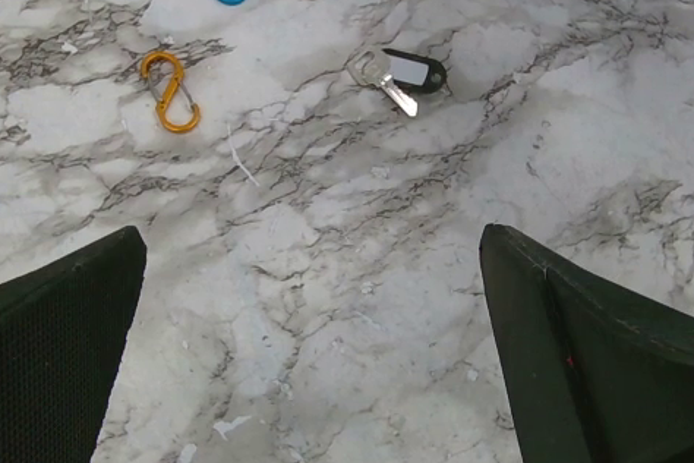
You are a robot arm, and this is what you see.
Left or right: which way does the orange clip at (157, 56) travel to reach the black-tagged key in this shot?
Right.

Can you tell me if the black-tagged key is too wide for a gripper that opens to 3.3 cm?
No.

